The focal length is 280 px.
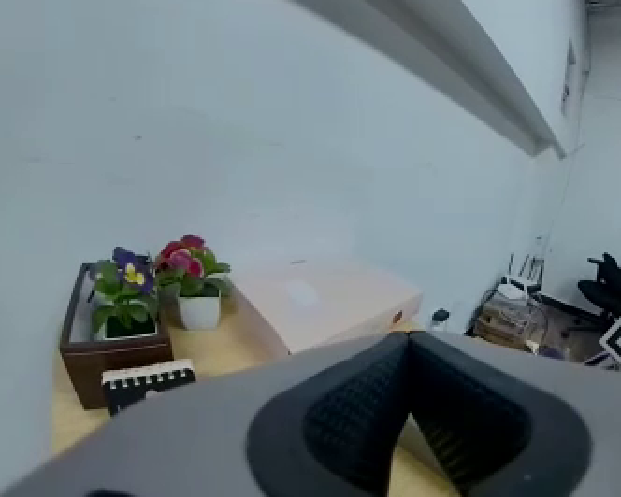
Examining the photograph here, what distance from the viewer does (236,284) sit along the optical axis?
1.732 feet

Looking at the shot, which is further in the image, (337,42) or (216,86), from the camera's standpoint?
(337,42)

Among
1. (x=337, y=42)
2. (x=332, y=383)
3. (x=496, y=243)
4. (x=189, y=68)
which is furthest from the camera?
(x=496, y=243)

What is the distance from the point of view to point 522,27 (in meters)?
0.616

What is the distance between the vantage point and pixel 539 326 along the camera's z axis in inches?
57.66

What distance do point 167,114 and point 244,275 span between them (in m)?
0.308

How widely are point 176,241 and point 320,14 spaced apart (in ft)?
1.635

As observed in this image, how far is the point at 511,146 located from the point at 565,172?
4.068 ft

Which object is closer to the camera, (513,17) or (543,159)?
(513,17)

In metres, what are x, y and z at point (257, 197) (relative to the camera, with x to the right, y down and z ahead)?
(-0.104, -0.097, 0.557)

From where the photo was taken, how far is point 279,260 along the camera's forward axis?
63.7 centimetres

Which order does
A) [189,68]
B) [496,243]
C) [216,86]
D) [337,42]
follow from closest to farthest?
[189,68]
[216,86]
[337,42]
[496,243]

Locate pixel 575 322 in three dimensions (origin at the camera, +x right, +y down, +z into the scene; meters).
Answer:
(2.193, 0.771, 1.751)

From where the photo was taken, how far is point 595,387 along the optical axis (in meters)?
0.049

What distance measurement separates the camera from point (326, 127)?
58.0cm

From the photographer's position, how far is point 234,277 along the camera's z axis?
21.79 inches

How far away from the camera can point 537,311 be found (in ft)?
4.757

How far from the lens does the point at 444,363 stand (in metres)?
0.084

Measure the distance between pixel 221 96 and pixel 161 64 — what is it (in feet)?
0.357

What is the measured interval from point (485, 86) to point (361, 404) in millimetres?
1258

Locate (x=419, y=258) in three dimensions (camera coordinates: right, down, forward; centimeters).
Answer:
(39.1, 4.6, 98.1)

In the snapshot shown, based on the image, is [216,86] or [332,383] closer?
[332,383]

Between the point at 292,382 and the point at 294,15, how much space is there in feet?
1.947
